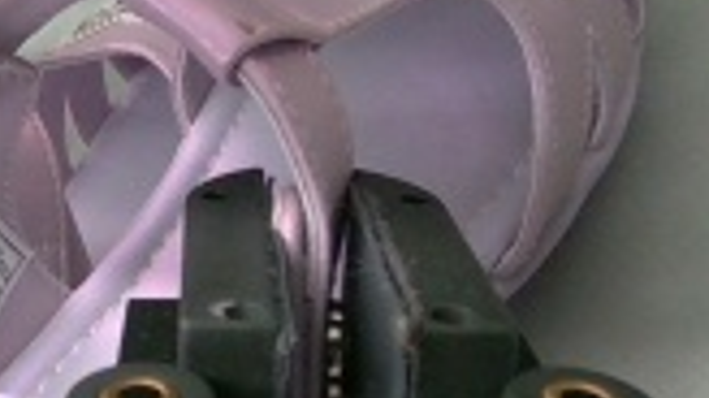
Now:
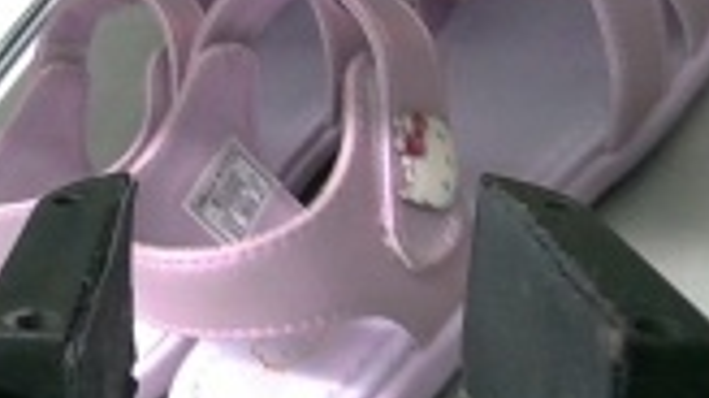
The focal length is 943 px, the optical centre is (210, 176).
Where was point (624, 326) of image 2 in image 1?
on the gripper
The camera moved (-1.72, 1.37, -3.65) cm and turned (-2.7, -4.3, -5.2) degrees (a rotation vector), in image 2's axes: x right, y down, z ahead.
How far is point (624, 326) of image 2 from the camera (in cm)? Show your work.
In image 1: it moves with the camera, so can't triangulate
Depth ≈ 7.1 cm
